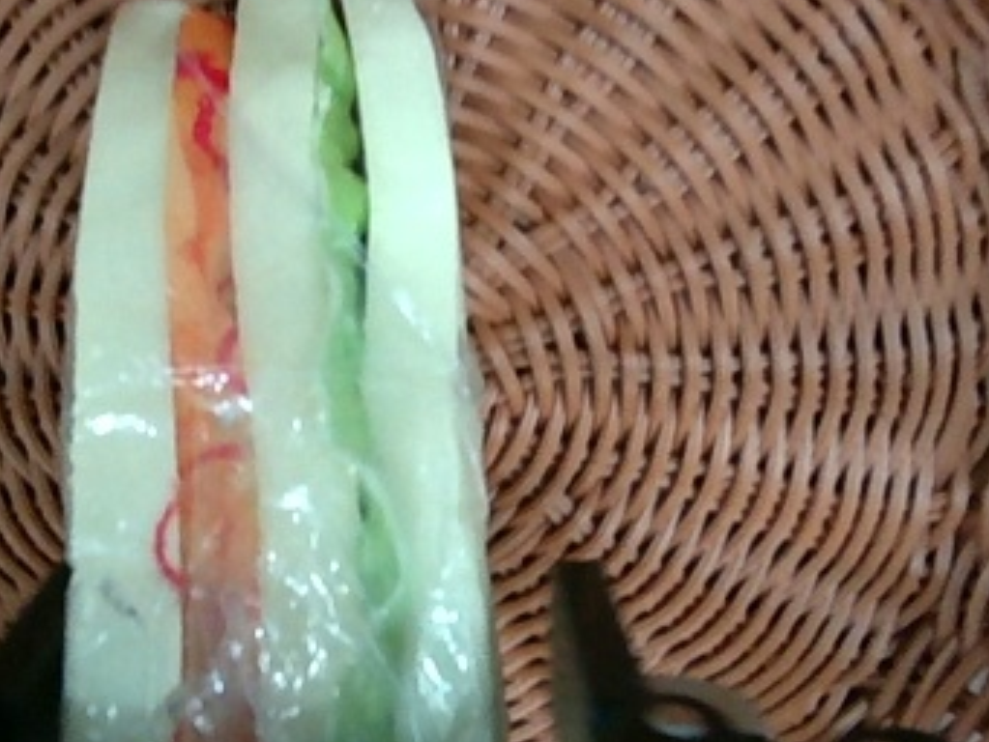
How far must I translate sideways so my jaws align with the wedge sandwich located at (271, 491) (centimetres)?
0.5 to the left
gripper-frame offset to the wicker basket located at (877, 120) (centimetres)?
8.6 to the right, 6.9 up, 2.9 forward
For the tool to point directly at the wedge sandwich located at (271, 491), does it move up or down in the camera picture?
up
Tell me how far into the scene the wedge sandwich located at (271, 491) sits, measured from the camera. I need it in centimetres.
13.1
